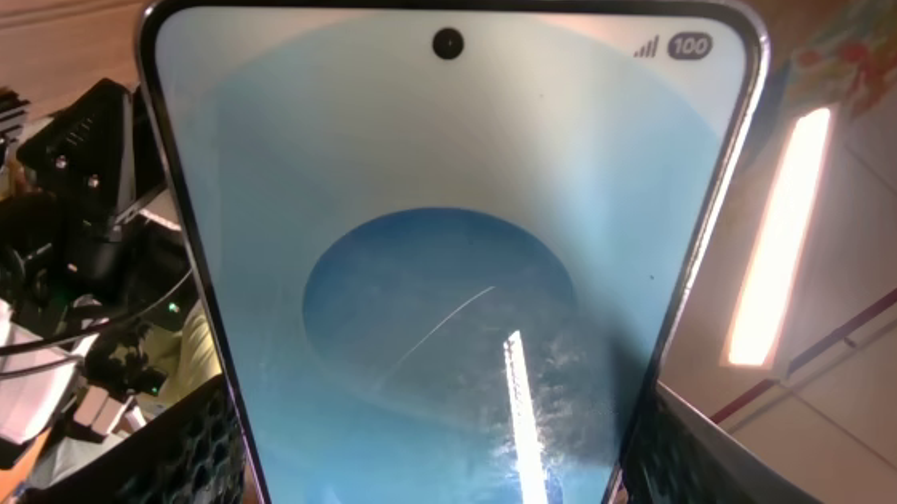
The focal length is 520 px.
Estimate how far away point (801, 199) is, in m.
1.546
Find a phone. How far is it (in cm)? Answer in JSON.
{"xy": [451, 152], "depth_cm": 6.7}
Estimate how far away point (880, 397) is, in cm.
157.1
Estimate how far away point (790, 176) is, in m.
1.610
